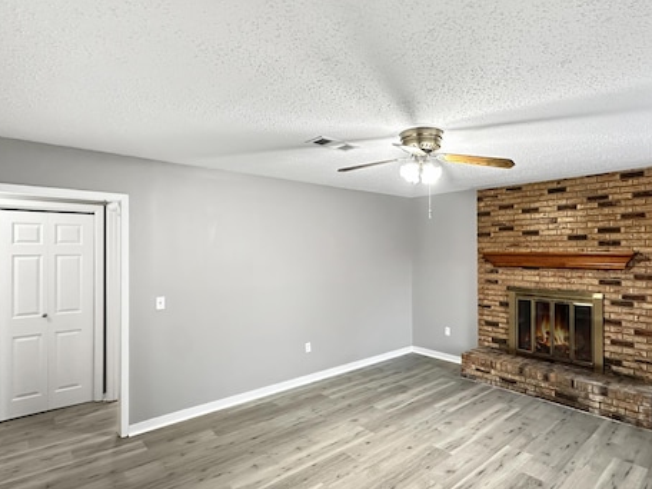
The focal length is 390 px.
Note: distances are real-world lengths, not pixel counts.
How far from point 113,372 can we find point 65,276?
3.71 feet

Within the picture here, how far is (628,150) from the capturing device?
296 cm

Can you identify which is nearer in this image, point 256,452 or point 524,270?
point 256,452

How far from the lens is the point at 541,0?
4.02 ft

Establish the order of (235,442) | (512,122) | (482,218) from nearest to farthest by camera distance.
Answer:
(512,122), (235,442), (482,218)

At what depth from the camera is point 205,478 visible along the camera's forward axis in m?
2.92

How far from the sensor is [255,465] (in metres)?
3.06

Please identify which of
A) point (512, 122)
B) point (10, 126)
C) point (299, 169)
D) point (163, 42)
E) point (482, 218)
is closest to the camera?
point (163, 42)

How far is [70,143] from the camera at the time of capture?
328cm

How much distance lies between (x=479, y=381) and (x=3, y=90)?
15.9ft

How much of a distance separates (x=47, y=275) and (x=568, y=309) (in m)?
5.54

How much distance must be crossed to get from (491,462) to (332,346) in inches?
97.9

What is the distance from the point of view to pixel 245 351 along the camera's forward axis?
433 centimetres

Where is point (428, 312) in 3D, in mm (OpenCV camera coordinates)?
(1560, 1007, 5758)

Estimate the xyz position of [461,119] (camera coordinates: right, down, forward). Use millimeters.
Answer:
(854, -783, 2358)

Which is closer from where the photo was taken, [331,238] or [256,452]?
[256,452]

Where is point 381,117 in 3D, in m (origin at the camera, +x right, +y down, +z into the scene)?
(0.35, -0.79, 2.39)

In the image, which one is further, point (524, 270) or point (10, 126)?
point (524, 270)

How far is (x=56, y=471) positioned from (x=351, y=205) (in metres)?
3.81

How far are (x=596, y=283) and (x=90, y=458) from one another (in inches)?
193

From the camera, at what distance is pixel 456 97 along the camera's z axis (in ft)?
6.71

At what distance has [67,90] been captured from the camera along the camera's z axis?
2.20 metres

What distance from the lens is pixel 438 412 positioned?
3.79 metres
